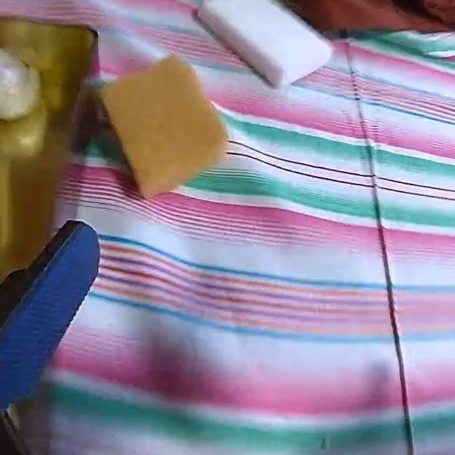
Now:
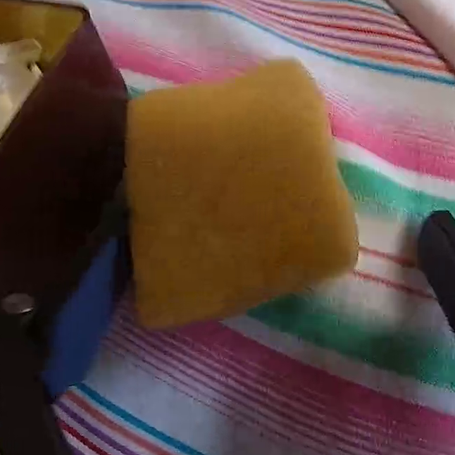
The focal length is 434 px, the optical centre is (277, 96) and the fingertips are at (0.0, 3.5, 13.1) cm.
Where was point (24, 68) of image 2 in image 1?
[24, 66]
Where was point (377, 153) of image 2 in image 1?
[223, 106]
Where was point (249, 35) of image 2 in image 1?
[144, 49]
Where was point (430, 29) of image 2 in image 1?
[238, 47]
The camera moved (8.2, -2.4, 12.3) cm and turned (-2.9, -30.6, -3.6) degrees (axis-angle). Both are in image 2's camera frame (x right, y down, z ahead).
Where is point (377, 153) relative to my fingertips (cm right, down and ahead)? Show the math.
Same point in image 1: (223, 106)
Lens distortion: small
With the camera's turn undone = (223, 106) rotated by (2.9, 30.6, 3.6) degrees = (466, 88)
Parallax in x = 466 − 377 = 89 px
Pixels from centre = 466 − 277 = 189 px
Depth = (focal length × move right − pixels from centre × move ahead) / parallax = (434 × 8.2 − 189 × 12.3) / 89 = (3558.8 − 2324.7) / 89 = 1234.1 / 89 = 13.9 cm
Right of the camera = (x − centre x) × depth / focal length = (377 − 277) × 13.9 / 434 = 3.2 cm
Down from the camera = (y − centre y) × depth / focal length = (153 − 96) × 13.9 / 434 = 1.8 cm
Offset = (right, down, depth) − fingertips = (3.2, 1.8, 13.9) − (0.0, 3.5, 13.1) = (3.2, -1.7, 0.8) cm
Would closing now pinch that exact spot? maybe
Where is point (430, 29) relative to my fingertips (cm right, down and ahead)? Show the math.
Same point in image 1: (238, 47)
Lens distortion: too large to triangulate
Depth by eye ≈ 16.3 cm
Right of the camera ≈ 6.1 cm
Down from the camera ≈ -2.7 cm
Offset = (right, down, depth) − fingertips = (6.1, -2.7, 16.3) − (0.0, 3.5, 13.1) = (6.1, -6.2, 3.2) cm
Would closing now pinch that exact spot? no
